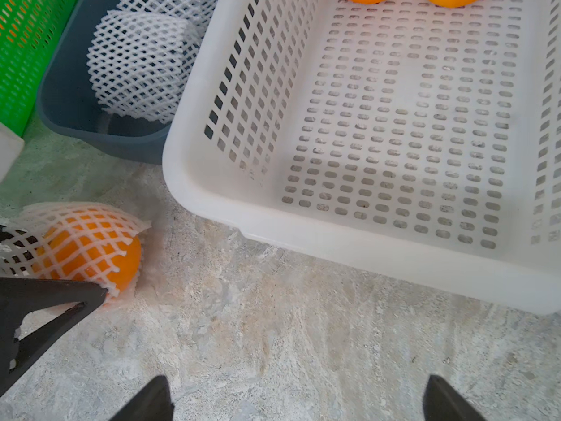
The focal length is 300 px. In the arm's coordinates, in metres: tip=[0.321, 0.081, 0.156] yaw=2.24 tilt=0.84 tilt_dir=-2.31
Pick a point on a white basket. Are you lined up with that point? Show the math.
White basket: at (495, 151)
Going straight down, the gripper lands at: (328, 359)
Gap right in the picture ≈ 0.140 m
Gap up in the picture ≈ 0.147 m
Picture right, in the arm's axes = (cos(yaw), sin(yaw)) = (cos(2.24), sin(2.24)) = (-0.620, 0.784)
Picture up, in the arm's axes = (-sin(yaw), cos(yaw)) = (-0.784, -0.620)
Move = gap right × picture right + gap up × picture up = 0.140 × (-0.620, 0.784) + 0.147 × (-0.784, -0.620) = (-0.202, 0.019) m
Target = tip + move = (0.321, 0.081) + (-0.202, 0.019) = (0.119, 0.100) m
Length of the move = √((-0.202)² + 0.019²) = 0.203 m
Lined up (within 0.02 m)? 0.203 ≥ 0.02, so no
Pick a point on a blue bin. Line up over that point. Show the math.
Blue bin: at (71, 112)
Going straight down, the gripper lands at: (328, 359)
Gap right in the picture ≈ -0.235 m
Gap up in the picture ≈ 0.201 m
Picture right, in the arm's axes = (cos(yaw), sin(yaw)) = (cos(2.24), sin(2.24)) = (-0.620, 0.784)
Picture up, in the arm's axes = (-sin(yaw), cos(yaw)) = (-0.784, -0.620)
Move = gap right × picture right + gap up × picture up = -0.235 × (-0.620, 0.784) + 0.201 × (-0.784, -0.620) = (-0.012, -0.309) m
Target = tip + move = (0.321, 0.081) + (-0.012, -0.309) = (0.309, -0.228) m
Length of the move = √((-0.012)² + (-0.309)²) = 0.309 m
Lined up before the move (within 0.02 m)? 0.309 ≥ 0.02, so no
